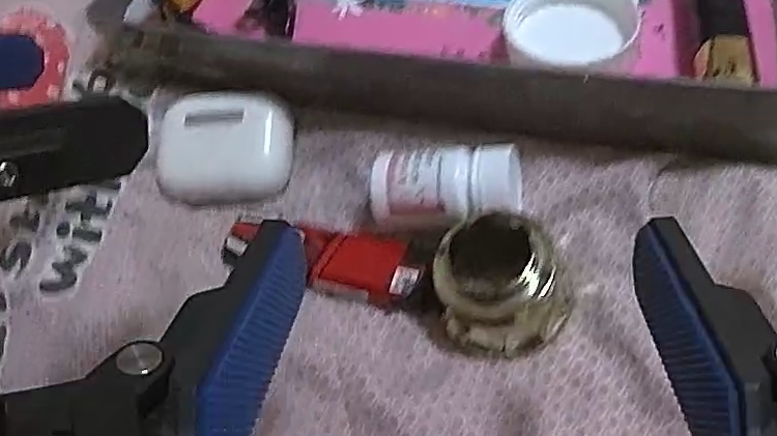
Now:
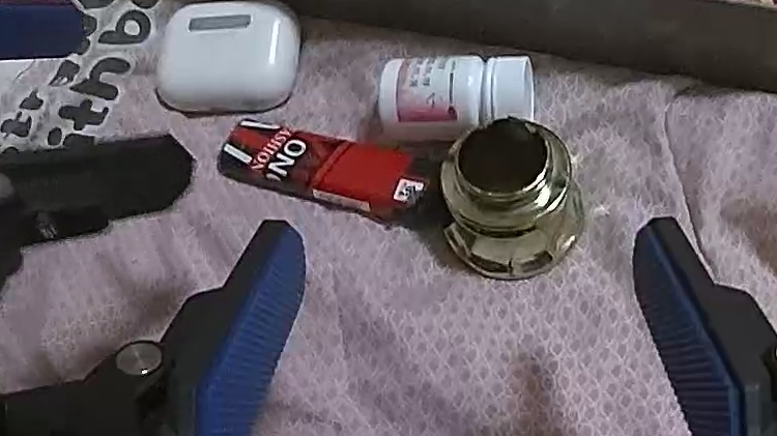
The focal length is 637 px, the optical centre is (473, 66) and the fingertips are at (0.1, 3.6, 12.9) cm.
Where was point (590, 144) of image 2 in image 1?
[577, 224]
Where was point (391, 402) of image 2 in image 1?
out of view
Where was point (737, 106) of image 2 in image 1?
[720, 179]
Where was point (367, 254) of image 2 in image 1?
[368, 341]
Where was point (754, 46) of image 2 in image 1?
[734, 121]
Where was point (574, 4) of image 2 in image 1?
[555, 92]
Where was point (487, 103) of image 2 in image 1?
[474, 196]
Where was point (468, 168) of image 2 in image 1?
[459, 262]
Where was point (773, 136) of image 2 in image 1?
[755, 208]
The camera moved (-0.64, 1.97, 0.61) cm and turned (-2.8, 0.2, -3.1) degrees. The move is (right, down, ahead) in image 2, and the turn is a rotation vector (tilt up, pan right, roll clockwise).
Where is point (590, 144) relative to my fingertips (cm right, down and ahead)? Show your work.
In image 1: (577, 224)
Lens distortion: too large to triangulate
Estimated depth ≈ 20.1 cm
Right of the camera = (x - centre x) · depth / focal length = (590 - 473) · 20.1 / 637 = 3.7 cm
Down from the camera = (y - centre y) · depth / focal length = (144 - 66) · 20.1 / 637 = 2.5 cm
Offset = (right, down, depth) - fingertips = (3.7, 2.5, 20.1) - (0.1, 3.6, 12.9) = (3.6, -1.1, 7.2) cm
Is that point where the fingertips would close? no
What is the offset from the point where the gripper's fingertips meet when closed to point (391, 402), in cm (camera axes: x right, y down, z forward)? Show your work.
In image 1: out of view, so can't triangulate
Estimated depth ≈ 15.3 cm
Right of the camera ≈ -2.2 cm
Down from the camera ≈ 9.0 cm
Offset = (right, down, depth) - fingertips = (-2.2, 9.0, 15.3) - (0.1, 3.6, 12.9) = (-2.3, 5.4, 2.4) cm
Is that point where the fingertips would close? no
